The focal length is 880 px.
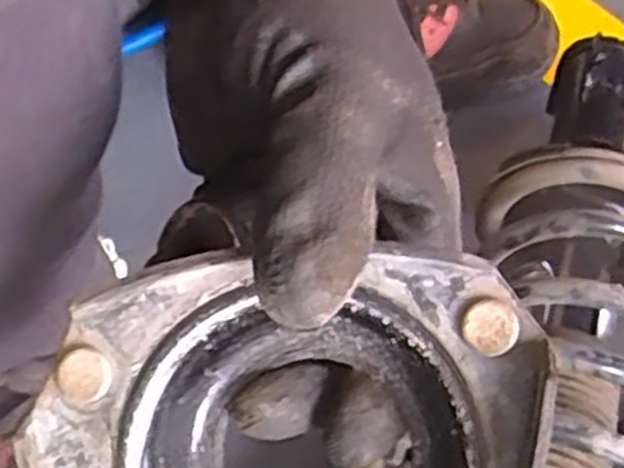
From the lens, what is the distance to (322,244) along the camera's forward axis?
0.19 m

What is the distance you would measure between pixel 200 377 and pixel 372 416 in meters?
0.05

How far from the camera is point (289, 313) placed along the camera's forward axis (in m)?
0.19

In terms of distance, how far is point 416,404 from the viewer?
0.771 ft

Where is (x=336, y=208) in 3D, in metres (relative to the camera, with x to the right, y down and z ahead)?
(0.006, -0.006, 0.196)

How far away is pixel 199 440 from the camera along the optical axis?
248 millimetres

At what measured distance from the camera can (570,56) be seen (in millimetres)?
602

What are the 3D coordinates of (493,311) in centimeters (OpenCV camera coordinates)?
(4.4, 1.9, 21.1)

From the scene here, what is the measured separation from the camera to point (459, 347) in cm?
21.5

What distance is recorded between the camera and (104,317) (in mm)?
235

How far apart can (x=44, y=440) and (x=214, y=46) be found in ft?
0.37

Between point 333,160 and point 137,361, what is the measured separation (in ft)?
0.26

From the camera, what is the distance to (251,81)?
0.23 meters

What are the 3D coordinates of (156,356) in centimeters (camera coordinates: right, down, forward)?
(-3.9, 3.1, 23.3)

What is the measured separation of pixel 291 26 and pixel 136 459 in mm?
117

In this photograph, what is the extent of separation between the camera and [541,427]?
19.6 cm
